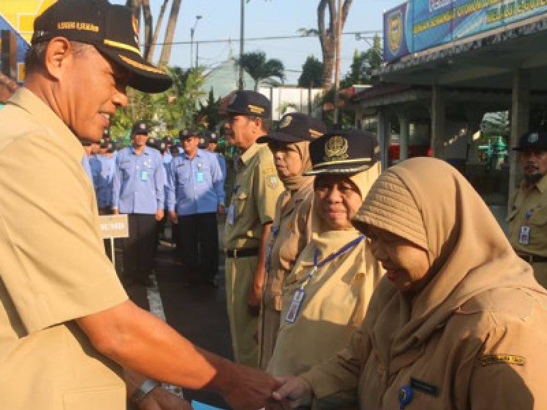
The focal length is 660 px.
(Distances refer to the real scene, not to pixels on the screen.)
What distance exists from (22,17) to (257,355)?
876 inches

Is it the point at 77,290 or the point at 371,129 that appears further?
the point at 371,129

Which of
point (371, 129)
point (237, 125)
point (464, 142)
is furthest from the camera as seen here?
point (371, 129)

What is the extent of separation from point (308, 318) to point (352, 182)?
0.71 metres

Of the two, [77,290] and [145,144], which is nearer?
[77,290]

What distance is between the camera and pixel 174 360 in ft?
5.62

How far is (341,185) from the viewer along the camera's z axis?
3053 millimetres

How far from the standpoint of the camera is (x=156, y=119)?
17.9 m

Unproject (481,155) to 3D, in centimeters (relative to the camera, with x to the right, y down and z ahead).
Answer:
(607, -143, 1960)

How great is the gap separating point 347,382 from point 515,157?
10.3 meters

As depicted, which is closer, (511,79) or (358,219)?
(358,219)

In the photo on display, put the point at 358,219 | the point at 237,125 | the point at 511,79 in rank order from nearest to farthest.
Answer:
the point at 358,219 < the point at 237,125 < the point at 511,79

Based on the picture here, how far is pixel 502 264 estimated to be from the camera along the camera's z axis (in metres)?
1.81

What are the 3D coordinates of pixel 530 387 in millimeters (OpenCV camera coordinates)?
(616, 440, 1612)

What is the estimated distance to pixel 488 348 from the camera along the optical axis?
165cm

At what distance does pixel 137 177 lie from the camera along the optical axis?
9.35 meters

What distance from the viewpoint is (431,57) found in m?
11.8

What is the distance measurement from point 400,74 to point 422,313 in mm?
12370

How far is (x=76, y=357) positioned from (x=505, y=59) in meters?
11.1

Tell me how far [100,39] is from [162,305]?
6.64 meters

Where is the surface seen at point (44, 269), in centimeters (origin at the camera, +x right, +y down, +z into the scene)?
(-53, 15, 148)

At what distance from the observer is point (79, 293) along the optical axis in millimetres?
1501

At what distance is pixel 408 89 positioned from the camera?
50.7 feet
